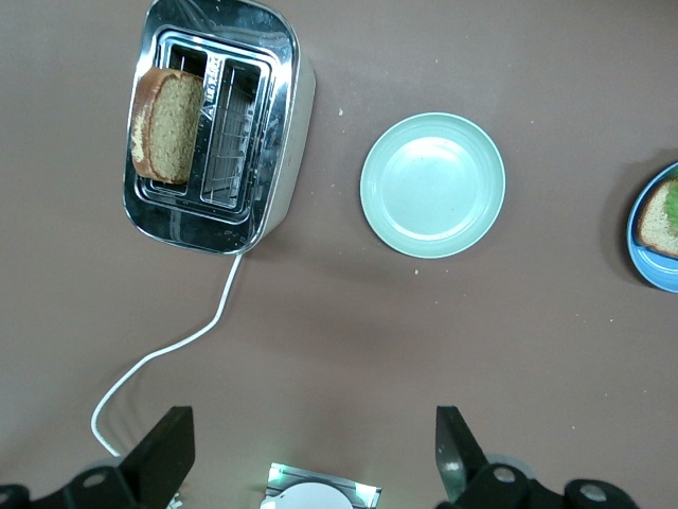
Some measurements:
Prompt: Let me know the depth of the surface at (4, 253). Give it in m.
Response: Its depth is about 0.625 metres.

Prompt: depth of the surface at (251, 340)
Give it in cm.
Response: About 65.0 centimetres from the camera.

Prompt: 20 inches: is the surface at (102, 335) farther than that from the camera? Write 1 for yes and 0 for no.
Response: 1

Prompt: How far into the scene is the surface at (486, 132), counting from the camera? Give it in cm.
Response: Approximately 56.5 centimetres.

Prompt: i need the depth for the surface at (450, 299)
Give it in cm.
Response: I'd say 62.5 centimetres.

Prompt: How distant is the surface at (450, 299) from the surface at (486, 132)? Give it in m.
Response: Roughly 0.247 metres.

